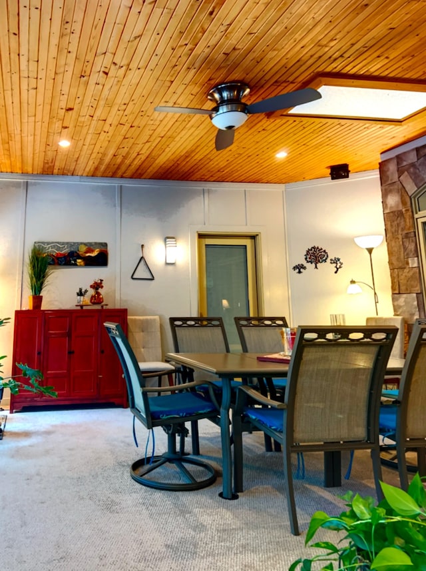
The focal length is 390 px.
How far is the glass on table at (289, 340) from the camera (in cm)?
245.5
